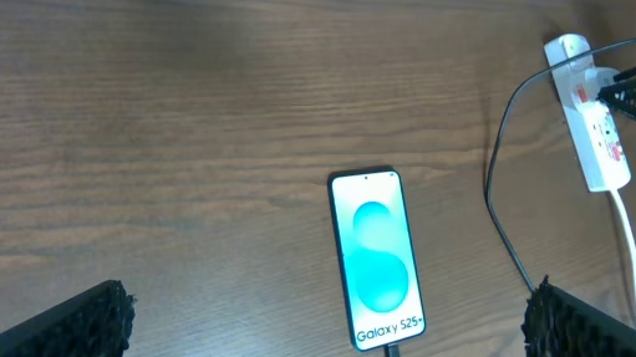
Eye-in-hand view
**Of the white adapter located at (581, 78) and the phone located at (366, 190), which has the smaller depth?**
the phone

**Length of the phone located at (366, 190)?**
6.3 inches

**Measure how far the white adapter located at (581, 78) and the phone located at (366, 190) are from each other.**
12.4 inches

